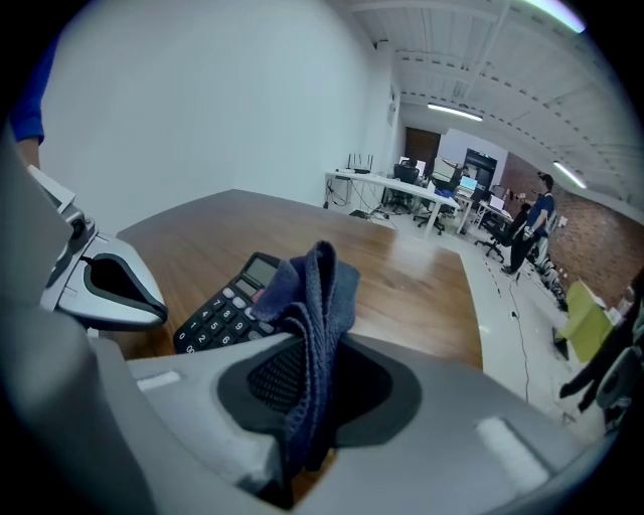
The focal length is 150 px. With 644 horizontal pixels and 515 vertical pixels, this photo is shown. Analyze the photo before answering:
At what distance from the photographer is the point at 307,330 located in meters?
0.093

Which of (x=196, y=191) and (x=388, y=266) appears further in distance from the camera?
(x=196, y=191)

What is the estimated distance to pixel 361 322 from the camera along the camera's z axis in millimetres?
182

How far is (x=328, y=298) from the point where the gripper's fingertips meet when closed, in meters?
0.024

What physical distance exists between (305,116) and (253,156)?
533mm

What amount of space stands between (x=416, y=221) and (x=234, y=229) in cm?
288.5

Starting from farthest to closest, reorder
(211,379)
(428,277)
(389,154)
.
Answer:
1. (389,154)
2. (428,277)
3. (211,379)

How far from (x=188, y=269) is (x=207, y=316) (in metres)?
0.158

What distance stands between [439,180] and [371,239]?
230.6 centimetres

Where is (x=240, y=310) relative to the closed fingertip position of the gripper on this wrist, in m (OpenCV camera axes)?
(-0.085, 0.008, 0.045)

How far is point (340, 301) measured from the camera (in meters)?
0.112

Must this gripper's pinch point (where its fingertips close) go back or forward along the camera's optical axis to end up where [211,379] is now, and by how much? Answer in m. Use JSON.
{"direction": "back", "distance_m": 0.064}

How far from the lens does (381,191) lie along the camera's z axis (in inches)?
106.18

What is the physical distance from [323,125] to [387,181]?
78.5 cm

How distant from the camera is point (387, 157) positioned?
7.028 feet

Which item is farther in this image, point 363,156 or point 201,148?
point 363,156

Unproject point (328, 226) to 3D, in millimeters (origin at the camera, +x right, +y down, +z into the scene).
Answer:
(13, -77, 402)

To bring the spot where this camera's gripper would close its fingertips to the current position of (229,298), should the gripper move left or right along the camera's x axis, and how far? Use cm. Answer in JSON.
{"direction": "left", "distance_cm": 10.4}

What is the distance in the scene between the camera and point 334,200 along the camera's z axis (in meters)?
1.541

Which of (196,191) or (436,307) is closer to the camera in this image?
(436,307)

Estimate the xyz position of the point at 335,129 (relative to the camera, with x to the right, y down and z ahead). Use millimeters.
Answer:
(109, -1175, 1173)

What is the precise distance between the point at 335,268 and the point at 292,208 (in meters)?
0.430

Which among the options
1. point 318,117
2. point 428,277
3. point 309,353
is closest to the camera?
point 309,353

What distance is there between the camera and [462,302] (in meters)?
0.209

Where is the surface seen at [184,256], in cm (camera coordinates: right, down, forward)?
(-29.4, 0.3, 25.5)

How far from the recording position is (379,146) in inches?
66.53

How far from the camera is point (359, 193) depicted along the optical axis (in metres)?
1.861
